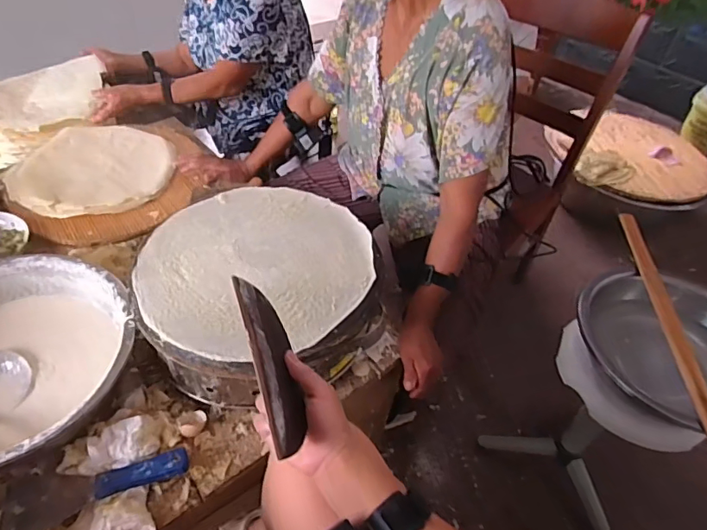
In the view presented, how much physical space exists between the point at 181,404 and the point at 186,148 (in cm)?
70.1

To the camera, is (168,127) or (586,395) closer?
(586,395)

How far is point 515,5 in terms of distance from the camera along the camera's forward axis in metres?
1.138

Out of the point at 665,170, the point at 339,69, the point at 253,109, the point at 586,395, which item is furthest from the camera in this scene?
the point at 665,170

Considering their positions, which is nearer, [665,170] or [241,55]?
[241,55]

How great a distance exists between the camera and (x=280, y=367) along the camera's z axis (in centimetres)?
47.3

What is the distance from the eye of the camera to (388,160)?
0.943m

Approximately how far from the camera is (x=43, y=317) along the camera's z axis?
0.771 metres

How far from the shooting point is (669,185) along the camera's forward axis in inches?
59.32

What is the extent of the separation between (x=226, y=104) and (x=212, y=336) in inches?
37.86

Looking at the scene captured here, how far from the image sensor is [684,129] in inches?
74.80

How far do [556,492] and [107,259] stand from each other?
1055mm

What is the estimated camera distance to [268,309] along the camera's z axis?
0.507m

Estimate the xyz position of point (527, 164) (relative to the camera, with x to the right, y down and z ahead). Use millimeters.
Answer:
(400, -232, 1140)

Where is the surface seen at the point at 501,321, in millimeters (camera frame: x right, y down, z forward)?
(462, 178, 1555)

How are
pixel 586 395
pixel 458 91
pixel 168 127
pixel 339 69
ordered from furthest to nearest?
pixel 168 127 > pixel 339 69 > pixel 586 395 > pixel 458 91

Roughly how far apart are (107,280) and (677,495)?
4.052 feet

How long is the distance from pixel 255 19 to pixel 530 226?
863 millimetres

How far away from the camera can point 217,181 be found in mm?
1081

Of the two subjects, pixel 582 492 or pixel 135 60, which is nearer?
pixel 582 492

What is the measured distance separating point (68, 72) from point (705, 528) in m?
1.921

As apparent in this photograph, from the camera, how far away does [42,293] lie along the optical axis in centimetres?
79.1

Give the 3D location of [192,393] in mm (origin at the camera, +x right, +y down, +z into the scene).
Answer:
(-237, 188, 705)
